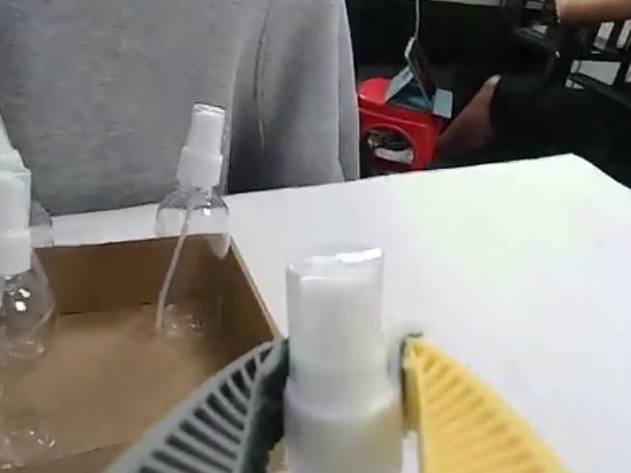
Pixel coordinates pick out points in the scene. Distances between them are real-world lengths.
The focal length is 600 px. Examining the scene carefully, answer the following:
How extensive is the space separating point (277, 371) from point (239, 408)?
13mm

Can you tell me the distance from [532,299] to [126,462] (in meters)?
0.517

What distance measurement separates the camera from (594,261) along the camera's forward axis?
61.6cm

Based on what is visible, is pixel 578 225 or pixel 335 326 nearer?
pixel 335 326

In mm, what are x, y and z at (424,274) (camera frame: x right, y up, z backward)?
(103, -36, -567)

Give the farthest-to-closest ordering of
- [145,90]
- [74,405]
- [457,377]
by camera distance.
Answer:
[145,90], [74,405], [457,377]

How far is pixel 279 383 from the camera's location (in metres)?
0.120

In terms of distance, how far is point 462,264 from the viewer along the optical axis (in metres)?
0.586

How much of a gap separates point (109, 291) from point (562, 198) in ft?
1.747

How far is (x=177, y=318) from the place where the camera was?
46.4 cm

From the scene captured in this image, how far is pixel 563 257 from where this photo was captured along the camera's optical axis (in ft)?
2.018

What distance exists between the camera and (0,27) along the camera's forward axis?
480 millimetres

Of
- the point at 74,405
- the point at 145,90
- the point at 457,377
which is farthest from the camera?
the point at 145,90

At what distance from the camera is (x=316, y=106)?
66.1cm

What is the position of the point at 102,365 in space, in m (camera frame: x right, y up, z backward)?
(-0.144, -0.087, -0.424)

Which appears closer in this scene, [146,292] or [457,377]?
[457,377]

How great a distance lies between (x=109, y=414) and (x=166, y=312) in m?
0.089

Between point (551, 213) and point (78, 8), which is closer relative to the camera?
point (78, 8)

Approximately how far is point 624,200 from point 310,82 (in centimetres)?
42.7

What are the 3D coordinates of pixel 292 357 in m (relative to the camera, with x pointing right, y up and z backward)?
(-0.004, -0.023, -0.115)

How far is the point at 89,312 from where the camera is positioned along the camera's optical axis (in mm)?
463

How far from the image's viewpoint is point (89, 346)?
0.437 m

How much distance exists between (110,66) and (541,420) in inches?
17.66
